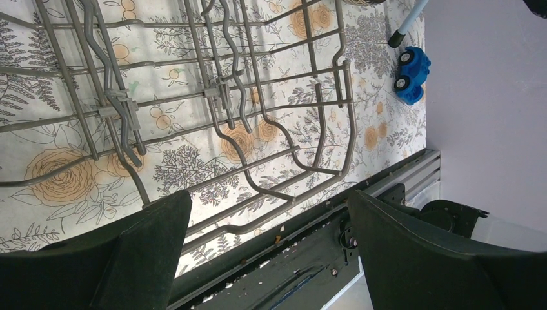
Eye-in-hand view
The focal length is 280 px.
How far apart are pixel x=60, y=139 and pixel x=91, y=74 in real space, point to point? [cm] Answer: 5.0
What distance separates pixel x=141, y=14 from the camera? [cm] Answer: 21.6
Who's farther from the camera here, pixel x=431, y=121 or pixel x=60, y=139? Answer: pixel x=431, y=121
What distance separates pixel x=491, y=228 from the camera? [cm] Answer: 34.0
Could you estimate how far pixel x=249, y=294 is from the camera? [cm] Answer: 30.9
